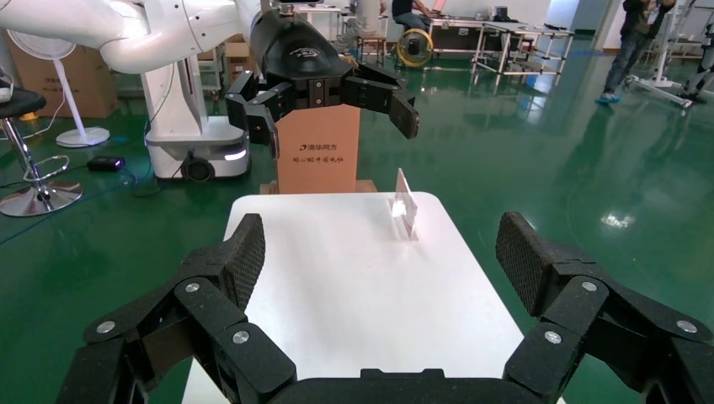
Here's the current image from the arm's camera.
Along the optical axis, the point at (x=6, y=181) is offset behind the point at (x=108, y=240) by 0.42 metres.
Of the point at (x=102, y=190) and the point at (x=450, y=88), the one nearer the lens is the point at (x=102, y=190).
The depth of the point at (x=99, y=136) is 2.72 metres.
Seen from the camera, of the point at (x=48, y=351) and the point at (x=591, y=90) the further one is the point at (x=591, y=90).
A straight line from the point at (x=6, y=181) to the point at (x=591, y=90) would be 4.96 metres long.
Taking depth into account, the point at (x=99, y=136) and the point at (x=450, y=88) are 3.22 metres apart.
